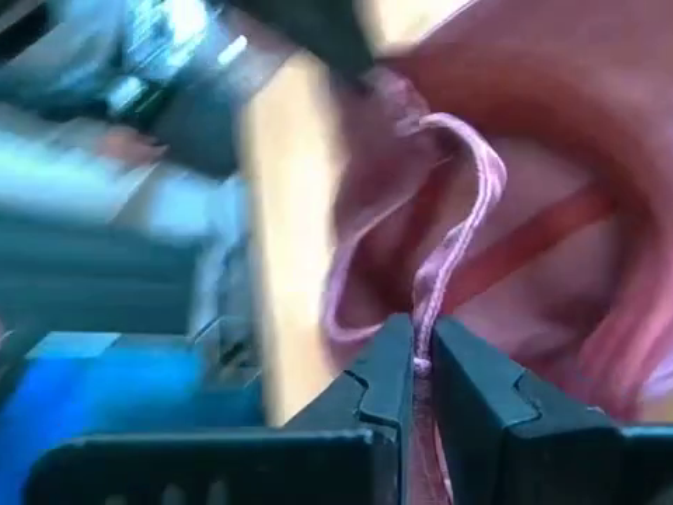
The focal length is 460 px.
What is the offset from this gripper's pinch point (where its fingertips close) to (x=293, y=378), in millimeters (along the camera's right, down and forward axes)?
(-54, 80, 253)

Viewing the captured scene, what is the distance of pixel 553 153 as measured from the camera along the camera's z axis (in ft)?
0.597

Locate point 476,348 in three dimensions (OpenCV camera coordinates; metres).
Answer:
(0.026, 0.018, 0.081)

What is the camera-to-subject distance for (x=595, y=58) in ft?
0.558

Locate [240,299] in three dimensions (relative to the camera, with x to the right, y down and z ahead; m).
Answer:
(-0.085, 0.042, 0.419)

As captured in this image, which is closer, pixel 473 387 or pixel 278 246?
pixel 473 387

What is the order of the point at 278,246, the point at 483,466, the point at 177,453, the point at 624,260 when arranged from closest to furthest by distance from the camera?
the point at 177,453, the point at 483,466, the point at 624,260, the point at 278,246

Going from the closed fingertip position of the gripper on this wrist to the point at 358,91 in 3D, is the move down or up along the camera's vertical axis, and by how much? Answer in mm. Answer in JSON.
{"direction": "up", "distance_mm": 77}

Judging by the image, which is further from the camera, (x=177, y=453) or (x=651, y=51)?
(x=651, y=51)

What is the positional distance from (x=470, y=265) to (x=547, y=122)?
0.223 feet

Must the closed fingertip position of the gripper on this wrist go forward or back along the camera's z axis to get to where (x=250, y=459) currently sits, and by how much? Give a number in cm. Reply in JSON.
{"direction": "back", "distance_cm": 7.3}

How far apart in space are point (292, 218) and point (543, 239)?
0.833 feet

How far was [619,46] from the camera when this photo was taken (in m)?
0.167

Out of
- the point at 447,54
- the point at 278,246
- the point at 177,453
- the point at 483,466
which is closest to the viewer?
the point at 177,453

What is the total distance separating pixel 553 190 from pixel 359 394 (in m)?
0.151

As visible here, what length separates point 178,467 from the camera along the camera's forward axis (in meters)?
0.036

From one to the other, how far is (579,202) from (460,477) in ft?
0.447

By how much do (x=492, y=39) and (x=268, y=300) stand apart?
0.944ft

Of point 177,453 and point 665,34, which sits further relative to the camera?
point 665,34

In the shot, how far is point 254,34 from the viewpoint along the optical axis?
0.499ft

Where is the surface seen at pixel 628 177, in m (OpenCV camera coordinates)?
(0.111, -0.029, 0.162)

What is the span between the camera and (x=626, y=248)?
0.521 feet

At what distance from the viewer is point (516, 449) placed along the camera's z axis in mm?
54

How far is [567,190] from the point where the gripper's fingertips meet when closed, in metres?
0.110

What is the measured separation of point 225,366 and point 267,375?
36mm

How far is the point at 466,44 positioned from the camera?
7.26 inches

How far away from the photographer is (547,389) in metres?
0.065
